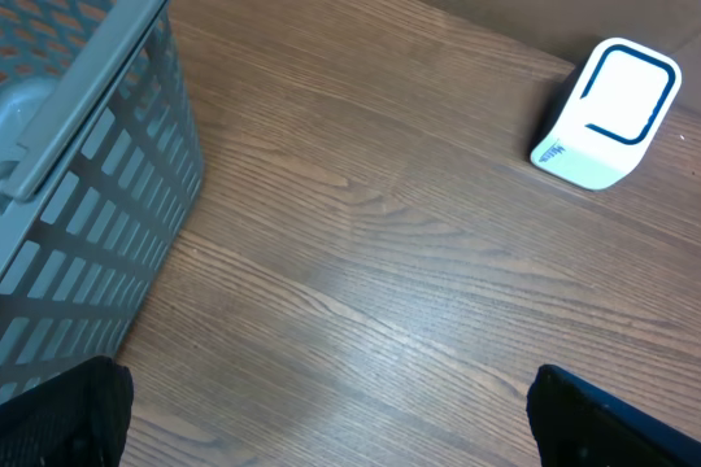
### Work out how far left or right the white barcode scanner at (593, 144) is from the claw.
Right: 26.2 cm.

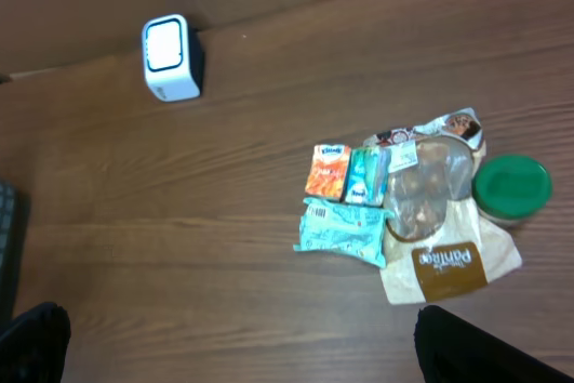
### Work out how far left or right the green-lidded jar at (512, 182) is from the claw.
Right: 26.8 cm.

